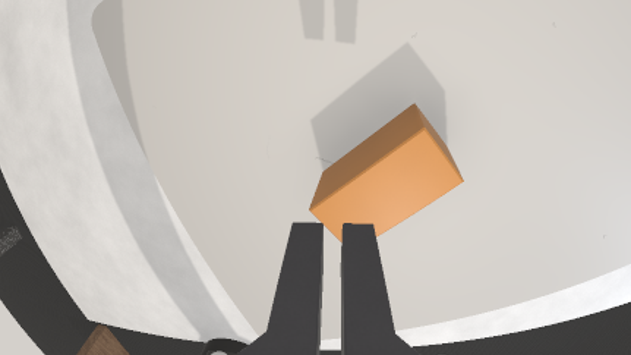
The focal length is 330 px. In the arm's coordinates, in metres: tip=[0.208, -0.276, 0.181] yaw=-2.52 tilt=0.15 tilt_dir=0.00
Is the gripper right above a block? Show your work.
Block: pixel (387, 176)
Spot straight below the gripper: (354, 144)
Offset right in the picture ≈ 0.018 m
Offset up in the picture ≈ 0.003 m
Picture right, in the arm's axes = (cos(yaw), sin(yaw)) = (cos(-2.52), sin(-2.52)) = (-0.813, -0.582)
Picture up, in the arm's axes = (-sin(yaw), cos(yaw)) = (0.582, -0.813)
Move = offset right * picture right + offset up * picture up = 0.018 * (-0.813, -0.582) + 0.003 * (0.582, -0.813) = (-0.013, -0.013) m
New position = tip + move = (0.208, -0.276) + (-0.013, -0.013) = (0.195, -0.289) m
Length of the move = sqrt((-0.013)^2 + (-0.013)^2) = 0.018 m
Lined up (within 0.02 m)? 0.018 < 0.02, so yes
